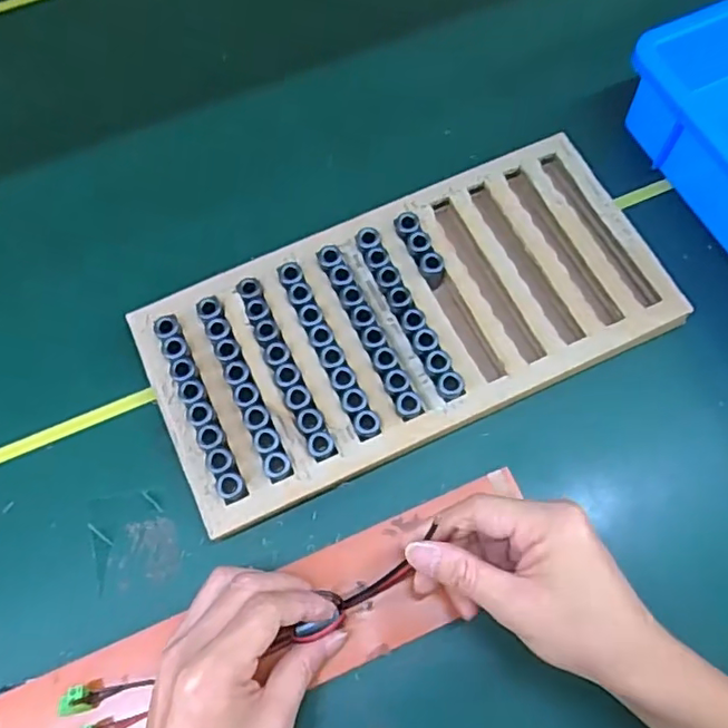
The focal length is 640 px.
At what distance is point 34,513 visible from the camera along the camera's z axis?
42.7cm

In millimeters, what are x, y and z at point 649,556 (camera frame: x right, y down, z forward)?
(192, 130, 423)

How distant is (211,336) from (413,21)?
14.06 inches

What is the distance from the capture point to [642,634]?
312 millimetres

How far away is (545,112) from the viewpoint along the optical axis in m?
0.528

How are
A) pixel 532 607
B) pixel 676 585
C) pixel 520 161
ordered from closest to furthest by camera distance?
pixel 532 607, pixel 676 585, pixel 520 161

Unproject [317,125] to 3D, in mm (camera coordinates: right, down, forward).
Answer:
(-40, -205, 553)

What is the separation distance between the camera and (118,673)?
0.392 metres

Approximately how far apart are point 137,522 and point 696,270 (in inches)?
17.10

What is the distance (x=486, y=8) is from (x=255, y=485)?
46.7cm

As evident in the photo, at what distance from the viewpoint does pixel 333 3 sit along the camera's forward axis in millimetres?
585

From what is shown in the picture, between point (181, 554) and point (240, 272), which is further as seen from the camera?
point (240, 272)

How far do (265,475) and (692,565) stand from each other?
29.1 cm

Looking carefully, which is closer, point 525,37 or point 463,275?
point 463,275

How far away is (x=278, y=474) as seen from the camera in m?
0.405

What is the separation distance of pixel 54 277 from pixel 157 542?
0.761ft

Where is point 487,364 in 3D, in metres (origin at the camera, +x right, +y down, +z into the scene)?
(0.088, 0.000, 0.449)

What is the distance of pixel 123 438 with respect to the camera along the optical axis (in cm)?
44.4

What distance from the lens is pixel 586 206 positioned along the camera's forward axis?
0.476 meters

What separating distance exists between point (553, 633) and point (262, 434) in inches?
8.19

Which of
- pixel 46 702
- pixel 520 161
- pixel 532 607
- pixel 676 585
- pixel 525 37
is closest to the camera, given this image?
pixel 532 607

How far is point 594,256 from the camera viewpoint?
457mm

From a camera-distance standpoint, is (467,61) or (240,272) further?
(467,61)
